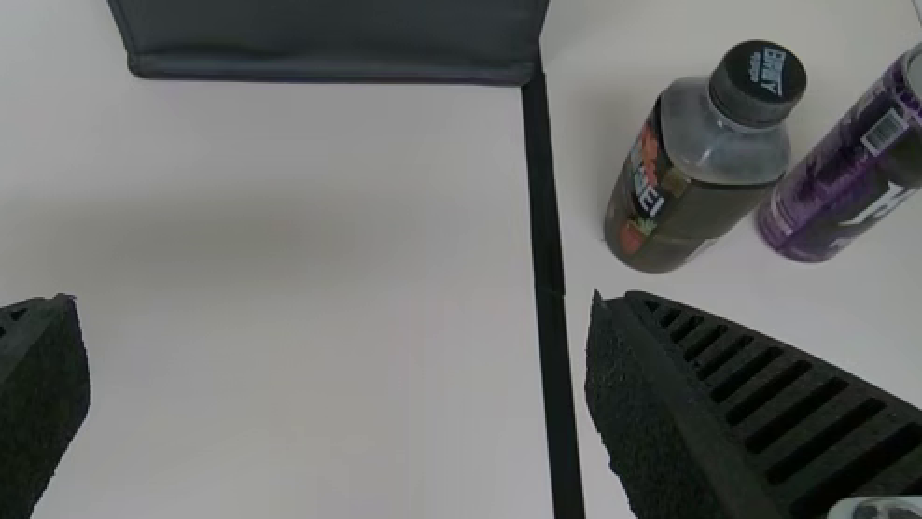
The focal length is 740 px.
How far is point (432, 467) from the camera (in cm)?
42.7
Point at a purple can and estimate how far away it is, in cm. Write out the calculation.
Location: (921, 118)
Edges: (845, 116), (917, 189)
Size in the image = √((917 - 845)² + (189 - 116)²) = 103 px
Physical size ≈ 5.4 cm
Distance from the camera = focal length × physical size / size in the image = 740 × 5.4 / 103 = 38.8 cm
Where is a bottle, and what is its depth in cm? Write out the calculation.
Location: (710, 155)
Edges: (655, 105), (754, 204)
Size in the image = √((754 - 655)² + (204 - 105)²) = 140 px
Physical size ≈ 7.5 cm
Distance from the camera = focal length × physical size / size in the image = 740 × 7.5 / 140 = 39.6 cm
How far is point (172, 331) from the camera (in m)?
0.459
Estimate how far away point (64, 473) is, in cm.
42.0
